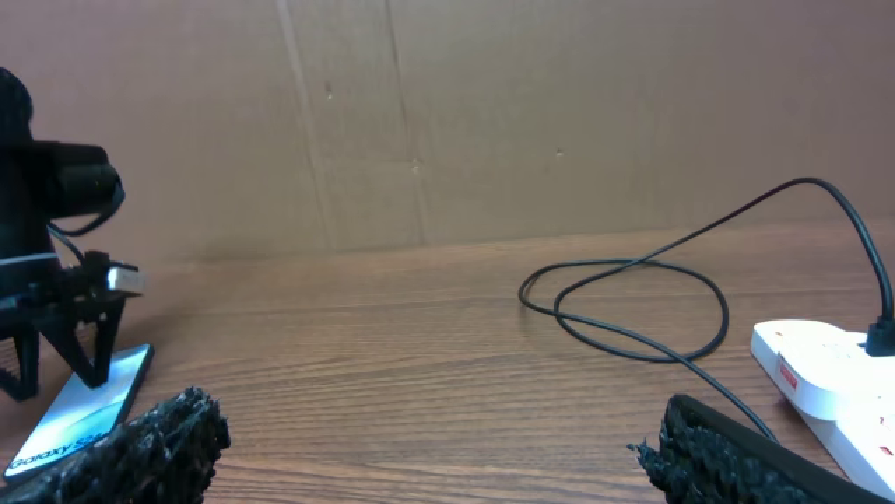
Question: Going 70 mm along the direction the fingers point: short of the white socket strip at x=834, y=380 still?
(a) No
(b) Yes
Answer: b

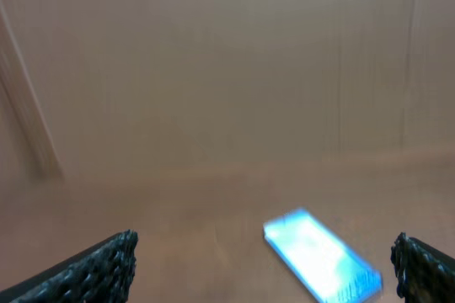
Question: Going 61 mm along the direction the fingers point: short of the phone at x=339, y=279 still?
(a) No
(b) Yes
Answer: b

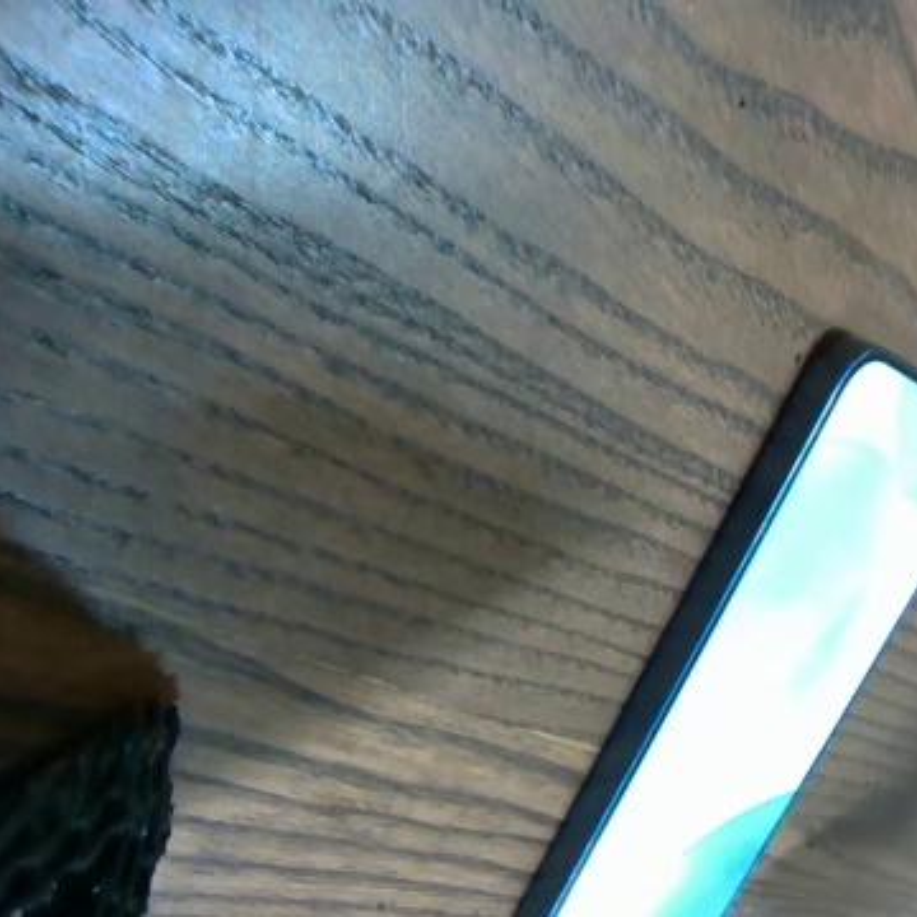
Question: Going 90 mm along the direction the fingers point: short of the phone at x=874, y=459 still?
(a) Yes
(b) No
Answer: b

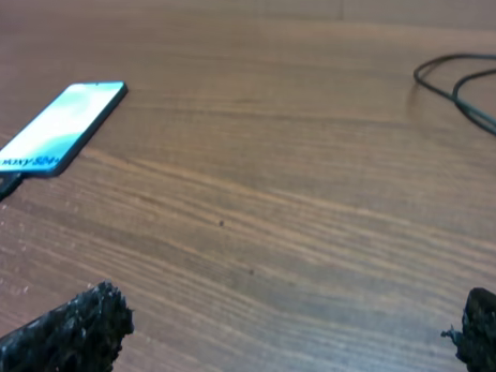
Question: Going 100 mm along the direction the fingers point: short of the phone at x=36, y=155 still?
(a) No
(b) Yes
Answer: b

